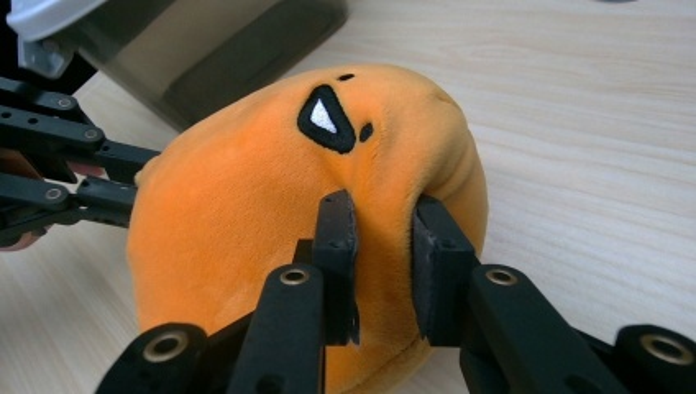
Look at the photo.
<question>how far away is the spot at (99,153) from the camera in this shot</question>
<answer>Its depth is about 16.8 cm.</answer>
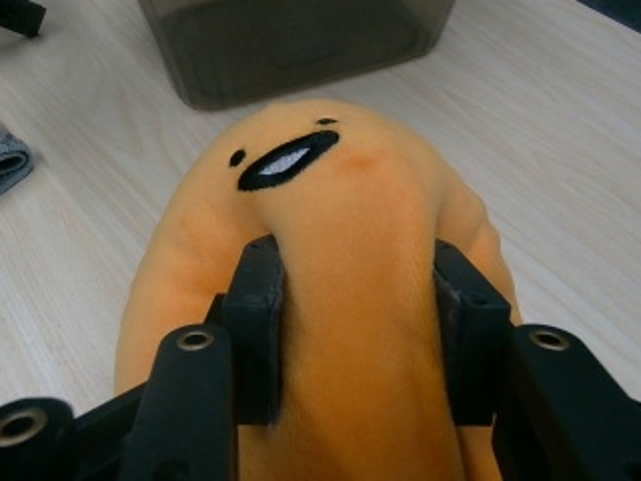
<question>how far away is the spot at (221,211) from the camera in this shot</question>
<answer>Its depth is about 12.0 cm.</answer>
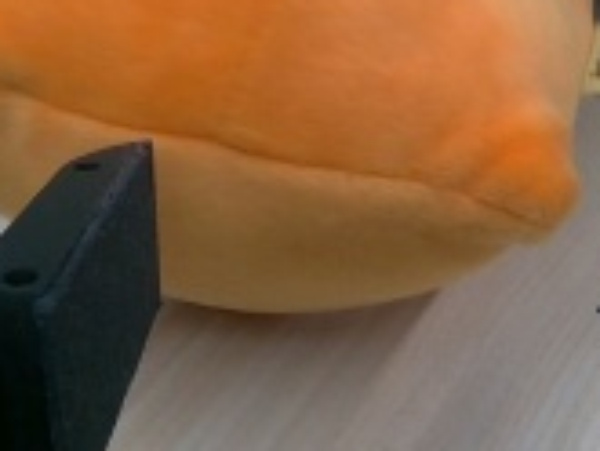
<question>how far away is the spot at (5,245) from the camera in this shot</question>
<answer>Its depth is about 7.5 cm.</answer>
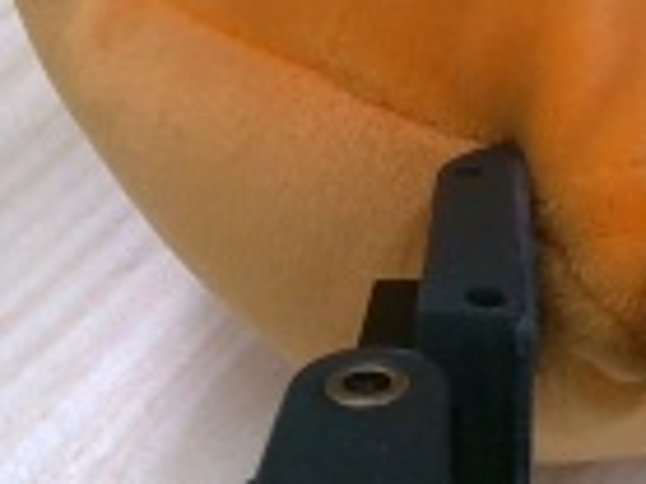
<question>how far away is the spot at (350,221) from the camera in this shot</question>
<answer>Its depth is about 9.6 cm.</answer>
